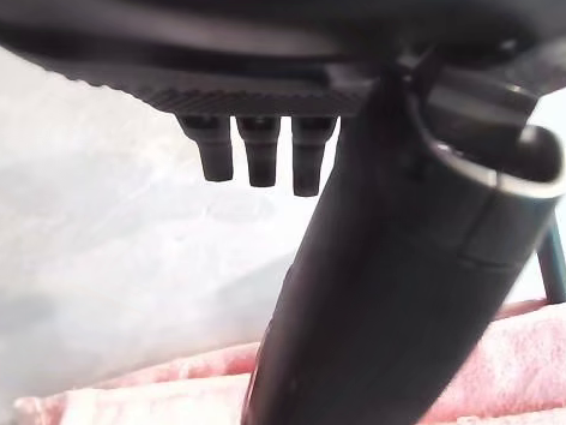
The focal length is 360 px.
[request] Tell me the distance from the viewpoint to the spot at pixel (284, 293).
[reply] 8.8 cm
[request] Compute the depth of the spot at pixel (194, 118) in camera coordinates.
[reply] 14.4 cm
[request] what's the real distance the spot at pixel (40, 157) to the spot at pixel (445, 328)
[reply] 30.1 cm
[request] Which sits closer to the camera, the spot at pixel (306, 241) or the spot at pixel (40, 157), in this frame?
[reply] the spot at pixel (306, 241)
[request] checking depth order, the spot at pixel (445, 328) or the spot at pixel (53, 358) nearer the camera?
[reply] the spot at pixel (445, 328)
